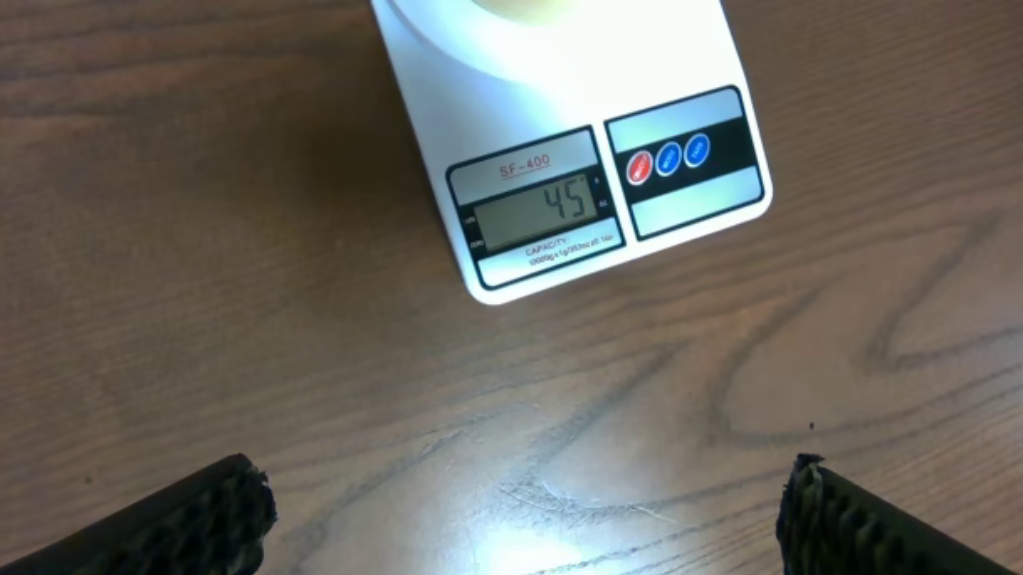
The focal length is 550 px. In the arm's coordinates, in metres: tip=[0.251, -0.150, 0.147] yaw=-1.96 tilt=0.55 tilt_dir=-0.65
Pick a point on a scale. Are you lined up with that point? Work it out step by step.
Scale: at (582, 111)
Where the gripper would land: (475, 401)
Error right in the image ≈ 0.043 m
Error up in the image ≈ 0.128 m
Image right, in the arm's axes = (cos(yaw), sin(yaw)) = (cos(-1.96), sin(-1.96)) = (-0.379, -0.925)
Image up, in the arm's axes = (-sin(yaw), cos(yaw)) = (0.925, -0.379)
Move = error right · image right + error up · image up = 0.043 · (-0.379, -0.925) + 0.128 · (0.925, -0.379) = (0.102, -0.088) m
Goal = tip + move = (0.251, -0.150) + (0.102, -0.088) = (0.353, -0.238) m
Distance to move = √(0.102² + (-0.088)²) = 0.135 m
Lined up (within 0.02 m)? 0.135 ≥ 0.02, so no
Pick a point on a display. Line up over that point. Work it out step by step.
Display: at (548, 209)
Where the gripper would land: (475, 401)
Error right in the image ≈ 0.030 m
Error up in the image ≈ 0.086 m
Image right, in the arm's axes = (cos(yaw), sin(yaw)) = (cos(-1.96), sin(-1.96)) = (-0.379, -0.925)
Image up, in the arm's axes = (-sin(yaw), cos(yaw)) = (0.925, -0.379)
Move = error right · image right + error up · image up = 0.030 · (-0.379, -0.925) + 0.086 · (0.925, -0.379) = (0.068, -0.060) m
Goal = tip + move = (0.251, -0.150) + (0.068, -0.060) = (0.319, -0.210) m
Distance to move = √(0.068² + (-0.060)²) = 0.091 m
Lined up before moving (within 0.02 m)? 0.091 ≥ 0.02, so no
